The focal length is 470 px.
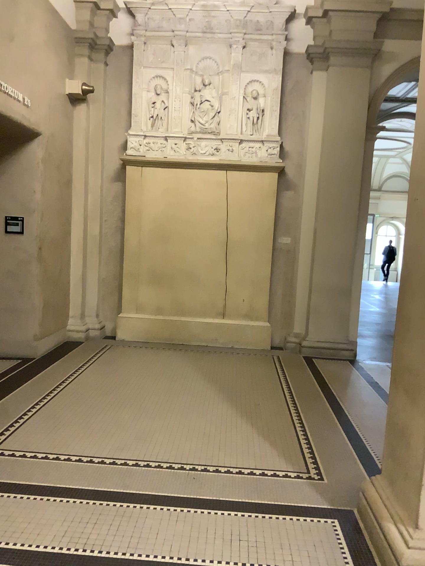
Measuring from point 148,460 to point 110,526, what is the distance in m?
0.78

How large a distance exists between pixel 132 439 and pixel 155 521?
3.42 feet

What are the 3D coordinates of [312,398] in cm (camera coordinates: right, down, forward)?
(100, 121, 471)

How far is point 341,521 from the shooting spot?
2.70 m

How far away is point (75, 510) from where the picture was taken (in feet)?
8.81

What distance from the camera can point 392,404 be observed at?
2.63 meters

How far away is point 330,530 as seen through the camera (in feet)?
8.58

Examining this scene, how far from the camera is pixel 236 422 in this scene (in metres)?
4.05

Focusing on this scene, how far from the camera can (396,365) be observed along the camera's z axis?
261cm

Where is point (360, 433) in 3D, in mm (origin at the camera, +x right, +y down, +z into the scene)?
(1267, 1331, 4008)

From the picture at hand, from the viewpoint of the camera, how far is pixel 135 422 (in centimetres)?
393

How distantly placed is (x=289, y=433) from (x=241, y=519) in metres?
1.30

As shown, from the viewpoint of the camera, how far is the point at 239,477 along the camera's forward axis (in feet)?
10.3

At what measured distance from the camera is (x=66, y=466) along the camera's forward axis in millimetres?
3156

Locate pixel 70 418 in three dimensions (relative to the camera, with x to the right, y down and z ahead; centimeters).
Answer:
(-117, 118, 393)
